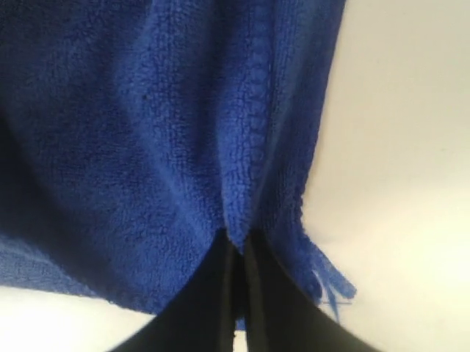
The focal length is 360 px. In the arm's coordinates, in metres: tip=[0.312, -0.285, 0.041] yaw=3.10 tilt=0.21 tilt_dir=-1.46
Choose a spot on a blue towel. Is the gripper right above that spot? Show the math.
Blue towel: at (160, 119)
Going straight down, the gripper lands at: (240, 231)
Gap right in the image: about -0.027 m
Gap up in the image: about 0.045 m
Image right, in the arm's axes = (cos(yaw), sin(yaw)) = (cos(3.10), sin(3.10)) = (-0.999, 0.042)
Image up, in the arm's axes = (-sin(yaw), cos(yaw)) = (-0.042, -0.999)
Move = gap right * image right + gap up * image up = -0.027 * (-0.999, 0.042) + 0.045 * (-0.042, -0.999) = (0.025, -0.046) m
New position = tip + move = (0.312, -0.285) + (0.025, -0.046) = (0.337, -0.331) m
Distance to move = sqrt(0.025^2 + (-0.046)^2) = 0.052 m
Lined up (within 0.02 m)? 0.052 >= 0.02, so no
